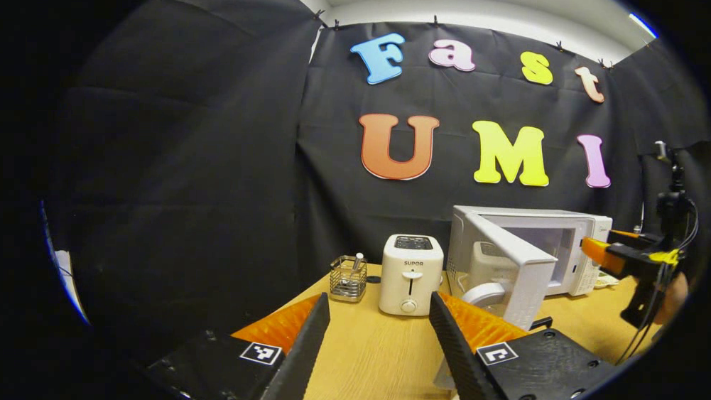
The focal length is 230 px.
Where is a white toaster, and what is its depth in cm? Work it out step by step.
Position in the image: (413, 253)
Endpoints: (381, 273), (442, 277)
Span in pixels = √((442 - 381)² + (277 - 273)²) = 61 px
Physical span ≈ 12.0 cm
Distance = focal length × physical span / span in pixels = 230 × 12.0 / 61 = 45.2 cm
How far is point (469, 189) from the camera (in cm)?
83.3
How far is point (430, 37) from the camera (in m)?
0.857
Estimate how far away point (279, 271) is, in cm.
75.6
